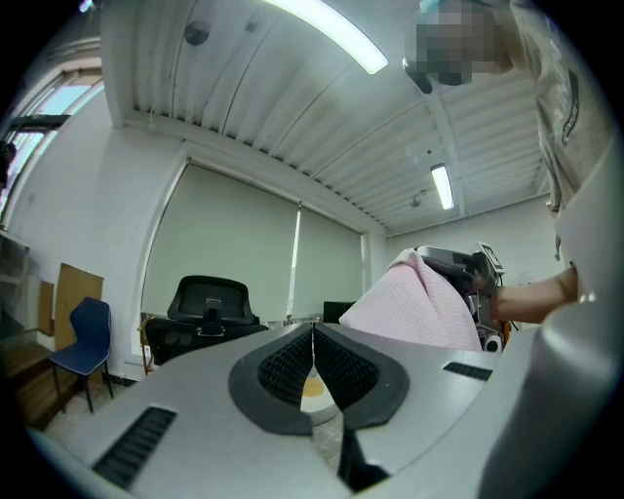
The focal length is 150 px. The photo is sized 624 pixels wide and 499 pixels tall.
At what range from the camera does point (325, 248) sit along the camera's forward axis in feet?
8.536

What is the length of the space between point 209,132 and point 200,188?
75.7 centimetres

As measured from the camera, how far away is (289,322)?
6.317ft

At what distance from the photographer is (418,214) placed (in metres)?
3.023

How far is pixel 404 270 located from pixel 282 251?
1964 millimetres

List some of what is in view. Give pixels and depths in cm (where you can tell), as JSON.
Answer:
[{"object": "chair", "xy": [205, 310], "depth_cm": 43.7}, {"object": "pink garment", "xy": [410, 306]}]

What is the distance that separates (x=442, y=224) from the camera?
2838 mm

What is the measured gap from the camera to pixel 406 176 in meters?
2.016

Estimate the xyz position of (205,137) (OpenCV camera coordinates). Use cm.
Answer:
(-134.1, -140.3, 131.2)

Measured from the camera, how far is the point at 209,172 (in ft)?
5.133

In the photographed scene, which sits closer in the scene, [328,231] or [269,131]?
[269,131]

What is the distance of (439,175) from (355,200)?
5.163ft

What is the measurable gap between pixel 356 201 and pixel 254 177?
1.945 meters

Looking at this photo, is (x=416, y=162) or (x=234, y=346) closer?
(x=234, y=346)

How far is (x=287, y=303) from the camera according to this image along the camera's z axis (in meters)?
1.968

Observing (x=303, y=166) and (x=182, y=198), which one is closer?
(x=182, y=198)

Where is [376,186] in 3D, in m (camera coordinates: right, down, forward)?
(1.117, -1.119, 2.341)

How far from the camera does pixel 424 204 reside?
102.31 inches
